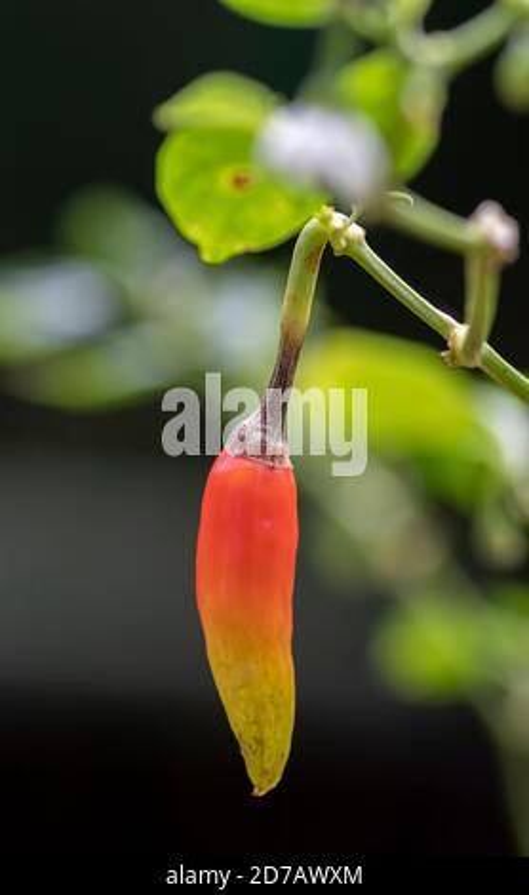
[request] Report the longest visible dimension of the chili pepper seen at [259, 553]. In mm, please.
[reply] 57
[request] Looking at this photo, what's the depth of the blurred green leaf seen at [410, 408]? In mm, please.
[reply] 348
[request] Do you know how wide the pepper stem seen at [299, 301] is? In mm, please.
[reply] 3
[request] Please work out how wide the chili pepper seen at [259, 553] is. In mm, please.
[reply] 9
